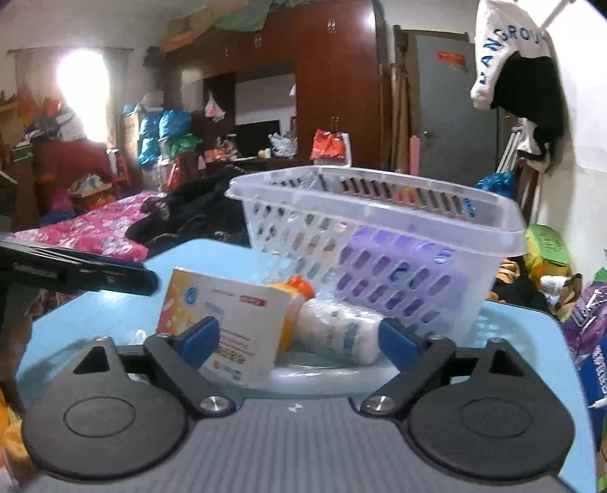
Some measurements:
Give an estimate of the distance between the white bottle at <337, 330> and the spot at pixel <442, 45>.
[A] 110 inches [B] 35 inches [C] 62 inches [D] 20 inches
A

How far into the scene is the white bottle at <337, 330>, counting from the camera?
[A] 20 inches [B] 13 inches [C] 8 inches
C

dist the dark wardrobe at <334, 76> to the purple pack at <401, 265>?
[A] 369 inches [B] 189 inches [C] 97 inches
C

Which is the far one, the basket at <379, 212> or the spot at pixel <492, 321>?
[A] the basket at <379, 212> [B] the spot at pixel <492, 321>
B

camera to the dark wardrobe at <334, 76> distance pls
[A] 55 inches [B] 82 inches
B

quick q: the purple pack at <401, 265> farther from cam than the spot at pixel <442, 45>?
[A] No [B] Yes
A

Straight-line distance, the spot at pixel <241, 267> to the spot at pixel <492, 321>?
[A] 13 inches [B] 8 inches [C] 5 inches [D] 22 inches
A

